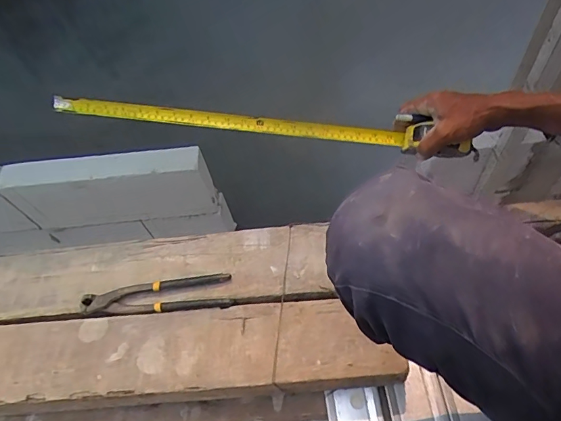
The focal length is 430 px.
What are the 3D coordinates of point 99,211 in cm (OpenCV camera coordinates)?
(-48.2, 0.3, 119.8)

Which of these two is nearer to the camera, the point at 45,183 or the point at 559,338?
the point at 559,338

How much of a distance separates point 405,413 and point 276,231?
321 millimetres

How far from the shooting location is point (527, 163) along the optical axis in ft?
3.254

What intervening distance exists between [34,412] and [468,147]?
0.746 m

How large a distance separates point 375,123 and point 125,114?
3.320 feet

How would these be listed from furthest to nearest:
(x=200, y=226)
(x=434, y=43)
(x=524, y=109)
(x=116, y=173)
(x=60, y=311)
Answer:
1. (x=434, y=43)
2. (x=200, y=226)
3. (x=116, y=173)
4. (x=60, y=311)
5. (x=524, y=109)

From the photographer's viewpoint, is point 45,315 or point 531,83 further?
point 531,83

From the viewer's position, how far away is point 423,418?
585 mm

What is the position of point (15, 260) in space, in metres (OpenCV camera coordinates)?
(-0.434, 0.083, 0.750)

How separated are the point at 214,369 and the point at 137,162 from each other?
2.012ft

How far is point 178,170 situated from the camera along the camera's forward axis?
103.8 centimetres

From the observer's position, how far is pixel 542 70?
721 millimetres

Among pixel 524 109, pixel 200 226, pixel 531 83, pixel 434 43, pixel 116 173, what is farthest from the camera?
pixel 434 43

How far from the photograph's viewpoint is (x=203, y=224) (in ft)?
4.122

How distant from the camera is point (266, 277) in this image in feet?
2.110

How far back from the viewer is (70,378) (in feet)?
2.017

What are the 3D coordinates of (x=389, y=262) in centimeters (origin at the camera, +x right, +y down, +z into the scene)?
(7.8, 3.7, 30.2)

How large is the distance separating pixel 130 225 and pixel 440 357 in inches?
42.21

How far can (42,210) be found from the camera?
3.923 feet

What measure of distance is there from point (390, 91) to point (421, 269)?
125.5 cm

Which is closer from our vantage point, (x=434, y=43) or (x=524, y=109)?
(x=524, y=109)

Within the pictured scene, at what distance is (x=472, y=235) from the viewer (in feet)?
1.016
